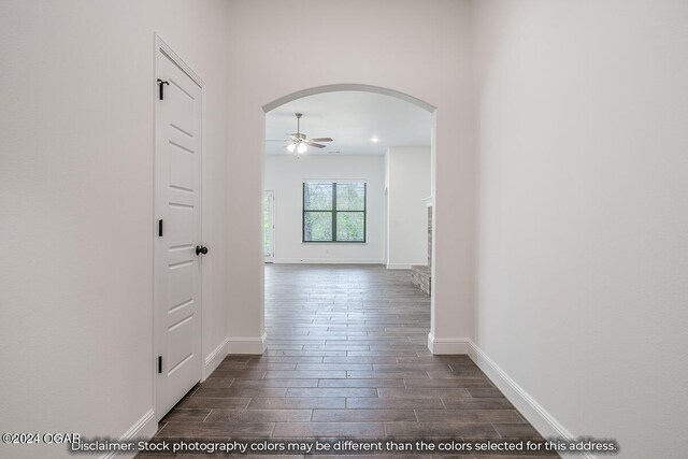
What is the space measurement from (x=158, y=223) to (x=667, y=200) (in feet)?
7.82

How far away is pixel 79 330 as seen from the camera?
148 cm

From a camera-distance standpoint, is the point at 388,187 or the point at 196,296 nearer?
the point at 196,296

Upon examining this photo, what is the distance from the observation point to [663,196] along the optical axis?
1290 millimetres

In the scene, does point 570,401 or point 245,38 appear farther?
point 245,38

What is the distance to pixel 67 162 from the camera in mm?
1413

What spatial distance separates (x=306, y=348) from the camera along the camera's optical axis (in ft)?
11.3

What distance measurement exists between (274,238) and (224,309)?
7.67 m

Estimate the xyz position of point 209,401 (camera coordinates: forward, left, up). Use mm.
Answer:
(2408, 908, -1158)

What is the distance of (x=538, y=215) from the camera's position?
6.94 feet

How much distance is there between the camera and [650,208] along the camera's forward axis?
1.34 meters

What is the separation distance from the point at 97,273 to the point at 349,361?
215 cm

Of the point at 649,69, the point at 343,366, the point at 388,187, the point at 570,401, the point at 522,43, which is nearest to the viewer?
the point at 649,69

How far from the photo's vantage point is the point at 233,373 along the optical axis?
2863 millimetres

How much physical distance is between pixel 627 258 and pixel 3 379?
2307 millimetres

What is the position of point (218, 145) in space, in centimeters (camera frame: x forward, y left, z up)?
(308, 108, 72)

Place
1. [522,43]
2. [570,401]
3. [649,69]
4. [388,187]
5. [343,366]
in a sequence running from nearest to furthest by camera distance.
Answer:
[649,69] < [570,401] < [522,43] < [343,366] < [388,187]

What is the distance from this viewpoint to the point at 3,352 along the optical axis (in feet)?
3.83

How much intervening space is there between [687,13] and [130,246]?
2485mm

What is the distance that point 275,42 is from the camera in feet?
10.8

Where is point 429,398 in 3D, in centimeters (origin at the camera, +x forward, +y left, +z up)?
(246, -59, -116)

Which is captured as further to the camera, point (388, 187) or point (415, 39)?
point (388, 187)

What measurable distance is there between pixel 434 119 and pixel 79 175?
2.82 metres
